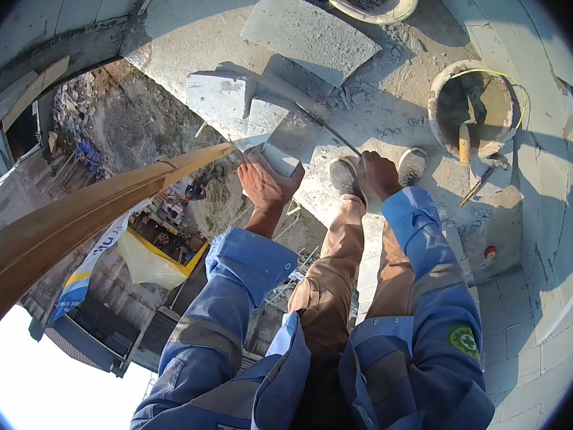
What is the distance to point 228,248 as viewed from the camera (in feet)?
1.15

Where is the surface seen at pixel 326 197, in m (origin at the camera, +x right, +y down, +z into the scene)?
(0.178, -0.079, 0.979)

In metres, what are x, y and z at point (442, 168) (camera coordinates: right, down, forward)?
(0.612, -0.185, 0.686)

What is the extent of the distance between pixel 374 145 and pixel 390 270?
1.474 feet

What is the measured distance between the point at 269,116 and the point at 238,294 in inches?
18.03

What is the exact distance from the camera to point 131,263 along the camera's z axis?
488.7 cm

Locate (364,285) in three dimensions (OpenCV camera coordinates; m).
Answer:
(0.403, 0.361, 1.042)

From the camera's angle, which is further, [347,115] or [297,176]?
[347,115]

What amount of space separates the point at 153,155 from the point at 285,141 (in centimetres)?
630.1

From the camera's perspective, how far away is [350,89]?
613 millimetres

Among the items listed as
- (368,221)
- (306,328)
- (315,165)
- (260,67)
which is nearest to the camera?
(306,328)

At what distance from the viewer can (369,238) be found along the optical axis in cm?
105.5

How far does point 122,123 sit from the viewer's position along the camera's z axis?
173.64 inches

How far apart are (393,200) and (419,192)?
6.2 cm

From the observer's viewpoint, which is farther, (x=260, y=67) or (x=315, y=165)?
(x=315, y=165)

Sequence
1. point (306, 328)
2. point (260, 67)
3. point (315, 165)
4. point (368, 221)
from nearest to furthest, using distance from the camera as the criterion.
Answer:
point (306, 328)
point (260, 67)
point (315, 165)
point (368, 221)

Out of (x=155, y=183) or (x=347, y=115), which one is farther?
(x=347, y=115)

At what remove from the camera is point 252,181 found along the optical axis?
424 mm

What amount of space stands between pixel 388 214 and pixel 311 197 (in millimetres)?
562

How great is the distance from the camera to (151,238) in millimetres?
7400

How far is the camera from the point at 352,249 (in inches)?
28.15

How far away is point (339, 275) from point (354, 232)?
0.19m

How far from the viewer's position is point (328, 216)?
1047 millimetres
